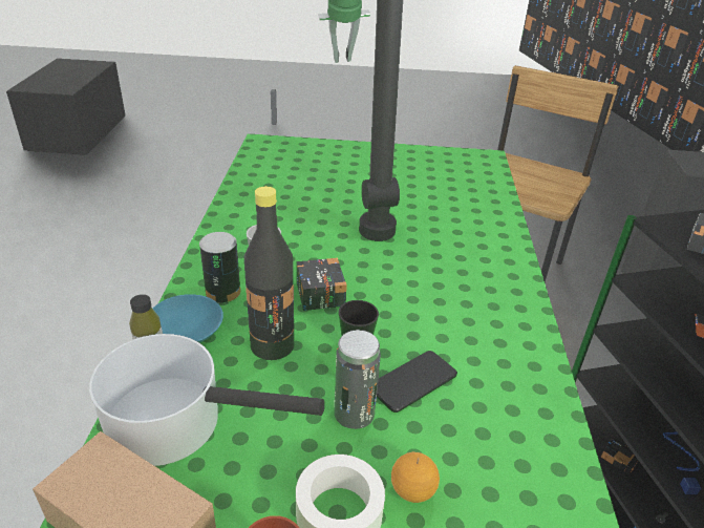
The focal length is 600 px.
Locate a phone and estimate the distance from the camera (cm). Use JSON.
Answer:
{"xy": [413, 380], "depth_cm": 98.0}

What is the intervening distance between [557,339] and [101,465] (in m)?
0.77

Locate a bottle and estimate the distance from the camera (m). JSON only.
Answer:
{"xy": [269, 283], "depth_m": 0.918}

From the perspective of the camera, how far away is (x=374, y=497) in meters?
0.76

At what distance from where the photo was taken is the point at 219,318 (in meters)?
1.05

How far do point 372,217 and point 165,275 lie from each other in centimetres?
162.6

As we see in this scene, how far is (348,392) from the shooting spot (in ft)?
2.80

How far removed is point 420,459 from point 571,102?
209.0 cm

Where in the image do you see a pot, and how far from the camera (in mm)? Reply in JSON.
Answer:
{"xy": [167, 388], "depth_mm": 945}

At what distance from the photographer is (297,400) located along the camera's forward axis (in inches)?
31.08

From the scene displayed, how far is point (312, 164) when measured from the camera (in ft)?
5.28

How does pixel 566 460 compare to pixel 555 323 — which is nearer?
pixel 566 460

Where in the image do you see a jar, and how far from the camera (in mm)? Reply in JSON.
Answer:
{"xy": [357, 379], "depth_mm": 836}

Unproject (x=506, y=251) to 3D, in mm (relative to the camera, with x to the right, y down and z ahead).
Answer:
(331, -27, 1311)

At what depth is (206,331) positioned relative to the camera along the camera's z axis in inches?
41.61

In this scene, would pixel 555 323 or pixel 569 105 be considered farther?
pixel 569 105

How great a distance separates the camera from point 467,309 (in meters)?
1.15

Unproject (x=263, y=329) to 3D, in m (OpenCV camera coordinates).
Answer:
(-0.143, 0.105, 0.973)

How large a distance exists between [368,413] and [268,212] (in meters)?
0.33

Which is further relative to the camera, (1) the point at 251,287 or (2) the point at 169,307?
(2) the point at 169,307

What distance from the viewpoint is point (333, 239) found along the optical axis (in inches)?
51.90
